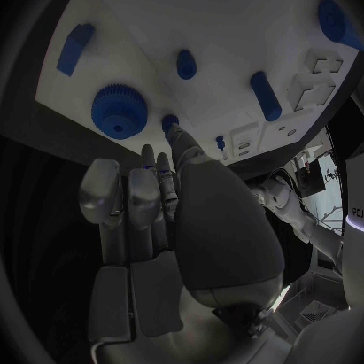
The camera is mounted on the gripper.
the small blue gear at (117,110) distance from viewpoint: 9.6 centimeters
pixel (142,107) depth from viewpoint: 10.9 centimeters
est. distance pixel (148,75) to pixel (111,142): 11.3 centimeters
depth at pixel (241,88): 9.5 centimeters
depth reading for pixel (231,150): 26.1 centimeters
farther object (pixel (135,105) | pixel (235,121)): pixel (235,121)
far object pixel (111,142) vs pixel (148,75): pixel (111,142)
